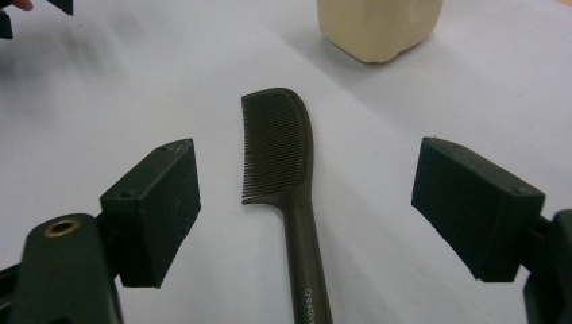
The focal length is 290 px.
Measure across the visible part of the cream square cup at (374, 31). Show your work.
Physical span: about 9.2 cm
Edge pixels: (321, 31), (431, 31)
Span in the image = 431 - 321 = 110 px
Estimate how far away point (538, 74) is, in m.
0.219
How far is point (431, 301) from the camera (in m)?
0.147
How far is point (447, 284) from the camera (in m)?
0.150
